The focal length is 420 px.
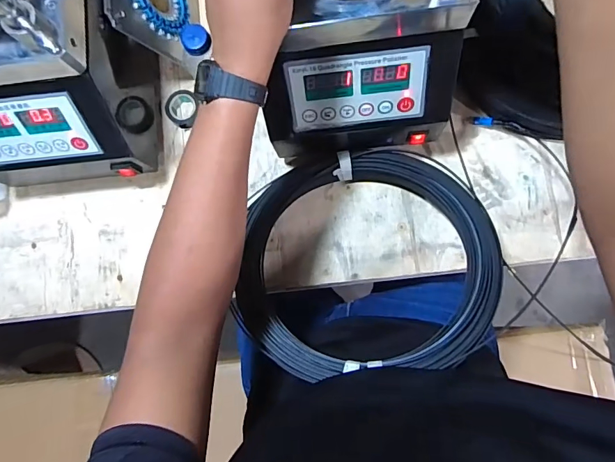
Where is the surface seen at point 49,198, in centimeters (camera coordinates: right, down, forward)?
(-39.9, -5.0, 65.4)

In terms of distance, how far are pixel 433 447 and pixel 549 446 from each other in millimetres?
69

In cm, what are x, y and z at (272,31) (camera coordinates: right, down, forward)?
(-2.8, -16.0, 34.0)

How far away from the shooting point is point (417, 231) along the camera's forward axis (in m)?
0.60

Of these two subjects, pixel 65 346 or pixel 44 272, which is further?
pixel 65 346

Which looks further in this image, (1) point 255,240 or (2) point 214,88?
(1) point 255,240

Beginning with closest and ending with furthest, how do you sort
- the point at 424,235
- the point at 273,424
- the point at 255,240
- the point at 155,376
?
the point at 155,376 < the point at 273,424 < the point at 255,240 < the point at 424,235

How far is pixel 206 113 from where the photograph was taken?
1.153ft

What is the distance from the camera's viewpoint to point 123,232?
2.077ft

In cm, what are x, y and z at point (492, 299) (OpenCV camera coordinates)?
(20.6, 7.6, 47.0)

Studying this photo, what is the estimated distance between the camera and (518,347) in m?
0.71

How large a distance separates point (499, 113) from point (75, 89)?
0.53 m

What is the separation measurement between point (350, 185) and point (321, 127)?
127 mm

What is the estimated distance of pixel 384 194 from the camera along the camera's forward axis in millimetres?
609

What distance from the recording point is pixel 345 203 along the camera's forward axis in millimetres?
612

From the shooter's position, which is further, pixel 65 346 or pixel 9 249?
pixel 65 346

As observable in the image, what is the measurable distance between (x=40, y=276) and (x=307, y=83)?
49.3 cm

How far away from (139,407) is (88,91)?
0.34 m

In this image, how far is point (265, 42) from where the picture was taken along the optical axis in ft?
1.12

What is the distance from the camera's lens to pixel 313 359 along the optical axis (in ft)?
1.51

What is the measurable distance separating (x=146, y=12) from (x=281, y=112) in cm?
23.7

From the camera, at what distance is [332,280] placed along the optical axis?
602mm

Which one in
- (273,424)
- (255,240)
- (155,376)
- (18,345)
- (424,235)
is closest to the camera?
(155,376)
